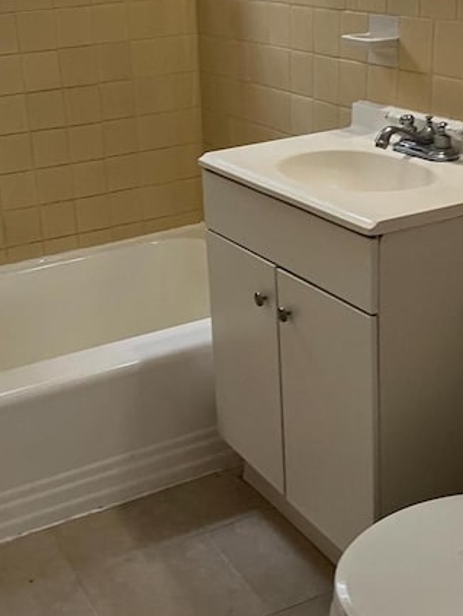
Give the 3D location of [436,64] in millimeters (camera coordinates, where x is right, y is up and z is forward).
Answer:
(434, 518, 1948)

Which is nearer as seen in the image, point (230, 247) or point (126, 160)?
point (230, 247)

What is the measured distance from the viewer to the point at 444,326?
66.2 inches

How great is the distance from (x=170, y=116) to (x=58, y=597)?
1.56 meters

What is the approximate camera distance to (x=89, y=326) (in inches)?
115

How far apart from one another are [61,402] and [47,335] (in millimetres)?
725

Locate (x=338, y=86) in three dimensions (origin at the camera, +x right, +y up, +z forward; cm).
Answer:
(27, 55, 229)

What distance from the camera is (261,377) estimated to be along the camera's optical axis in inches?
78.7

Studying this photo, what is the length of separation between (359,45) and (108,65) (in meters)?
0.97

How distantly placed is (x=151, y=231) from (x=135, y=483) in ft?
3.30

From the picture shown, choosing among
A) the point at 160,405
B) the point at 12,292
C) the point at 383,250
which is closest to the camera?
the point at 383,250

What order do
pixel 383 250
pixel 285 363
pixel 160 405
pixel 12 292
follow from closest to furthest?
1. pixel 383 250
2. pixel 285 363
3. pixel 160 405
4. pixel 12 292

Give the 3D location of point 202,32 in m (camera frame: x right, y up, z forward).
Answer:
(-0.09, 0.87, 2.86)

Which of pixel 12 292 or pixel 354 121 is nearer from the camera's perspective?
pixel 354 121

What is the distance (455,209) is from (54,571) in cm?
118

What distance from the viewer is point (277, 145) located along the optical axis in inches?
80.6

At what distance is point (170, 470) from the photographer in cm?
235

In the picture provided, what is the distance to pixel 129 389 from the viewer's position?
2.25m

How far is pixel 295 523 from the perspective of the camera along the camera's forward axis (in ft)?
7.15

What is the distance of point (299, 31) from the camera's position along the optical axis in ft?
7.84

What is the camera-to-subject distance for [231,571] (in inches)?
80.9

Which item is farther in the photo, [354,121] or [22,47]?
[22,47]

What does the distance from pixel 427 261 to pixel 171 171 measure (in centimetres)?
154
